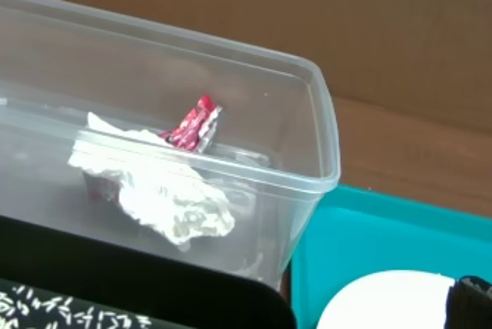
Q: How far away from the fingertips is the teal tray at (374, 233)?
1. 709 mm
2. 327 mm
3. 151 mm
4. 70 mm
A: 2
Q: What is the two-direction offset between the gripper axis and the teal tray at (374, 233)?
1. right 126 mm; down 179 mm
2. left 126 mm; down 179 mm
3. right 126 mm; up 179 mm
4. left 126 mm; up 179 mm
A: 1
